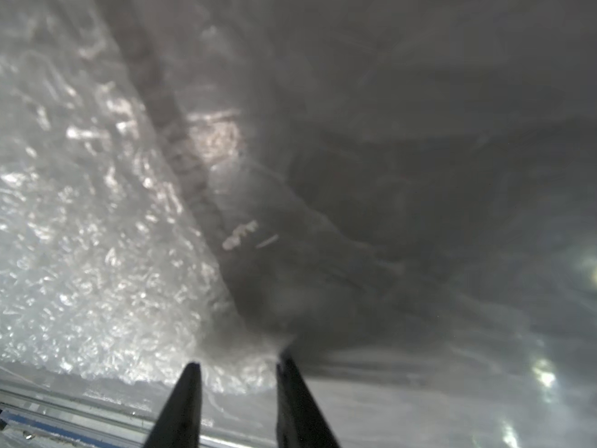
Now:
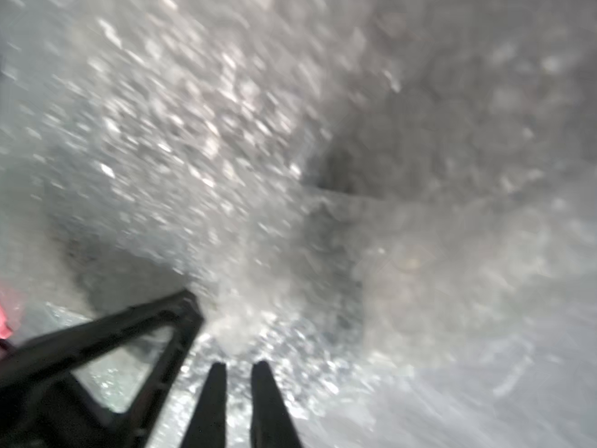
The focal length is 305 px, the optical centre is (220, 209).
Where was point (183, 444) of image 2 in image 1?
on the gripper
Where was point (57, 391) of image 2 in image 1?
moved
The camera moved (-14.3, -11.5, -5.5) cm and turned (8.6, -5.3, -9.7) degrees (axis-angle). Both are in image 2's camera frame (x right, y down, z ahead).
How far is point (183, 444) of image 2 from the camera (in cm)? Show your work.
Same point in image 1: it moves with the camera, so can't triangulate
Depth by eye ≈ 6.5 cm
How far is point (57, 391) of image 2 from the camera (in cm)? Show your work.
Same point in image 1: it moved, so can't triangulate
Depth by eye ≈ 11.1 cm
